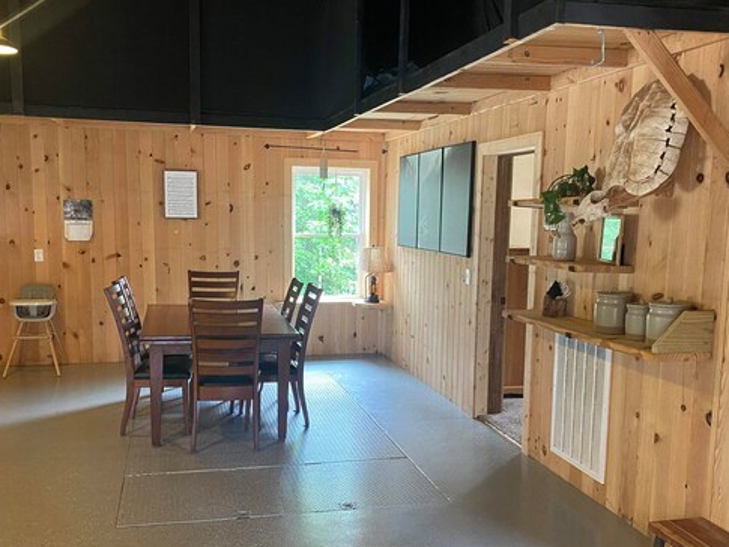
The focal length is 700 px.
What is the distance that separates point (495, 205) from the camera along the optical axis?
494 centimetres

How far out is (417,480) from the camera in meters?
3.94

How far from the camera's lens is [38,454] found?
13.9 feet

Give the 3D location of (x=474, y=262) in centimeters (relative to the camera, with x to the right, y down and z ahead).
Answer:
(80, -8, 512)

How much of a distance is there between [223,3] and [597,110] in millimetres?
3348

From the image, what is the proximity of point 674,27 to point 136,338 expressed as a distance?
144 inches

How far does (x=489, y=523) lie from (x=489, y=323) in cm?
186

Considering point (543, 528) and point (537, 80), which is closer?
point (543, 528)

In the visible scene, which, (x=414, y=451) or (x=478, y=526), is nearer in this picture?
(x=478, y=526)

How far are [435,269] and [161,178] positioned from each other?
9.22 ft

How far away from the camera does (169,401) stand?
5.40m

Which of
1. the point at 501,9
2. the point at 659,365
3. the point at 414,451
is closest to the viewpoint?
the point at 659,365

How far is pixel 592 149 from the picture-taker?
3676 millimetres

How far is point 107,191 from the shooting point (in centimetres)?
667

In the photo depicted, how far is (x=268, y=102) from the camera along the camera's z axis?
5.93 metres

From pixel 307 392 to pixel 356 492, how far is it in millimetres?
2072

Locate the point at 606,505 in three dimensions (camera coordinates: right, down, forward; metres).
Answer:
(1.24, 1.19, 3.57)

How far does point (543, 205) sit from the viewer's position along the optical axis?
3.79m

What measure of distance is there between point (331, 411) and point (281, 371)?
878mm

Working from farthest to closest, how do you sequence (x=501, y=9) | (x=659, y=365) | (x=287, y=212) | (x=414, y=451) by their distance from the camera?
(x=287, y=212)
(x=414, y=451)
(x=501, y=9)
(x=659, y=365)

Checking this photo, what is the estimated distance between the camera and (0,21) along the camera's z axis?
5217 mm

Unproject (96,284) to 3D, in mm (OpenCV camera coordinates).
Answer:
(-2556, 109, 6721)

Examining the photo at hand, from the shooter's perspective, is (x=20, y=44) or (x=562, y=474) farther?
(x=20, y=44)
